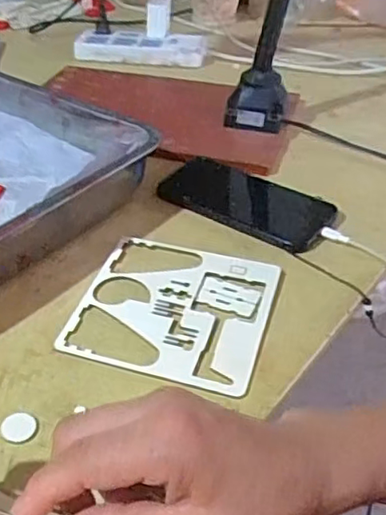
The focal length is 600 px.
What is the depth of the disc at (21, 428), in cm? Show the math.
Opposite edges: (0, 428), (38, 428)
Physical span: about 2.5 cm
Span in pixels = 38 - 0 = 38 px
Distance from the camera = focal length * physical span / span in pixels = 600 * 2.5 / 38 = 39.5 cm
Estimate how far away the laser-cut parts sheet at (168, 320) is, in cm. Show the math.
Opposite edges: (84, 293), (263, 339)
Physical span: about 14.6 cm
Span in pixels = sqrt((263 - 84)^2 + (339 - 293)^2) = 185 px
Distance from the camera = focal length * physical span / span in pixels = 600 * 14.6 / 185 = 47.4 cm
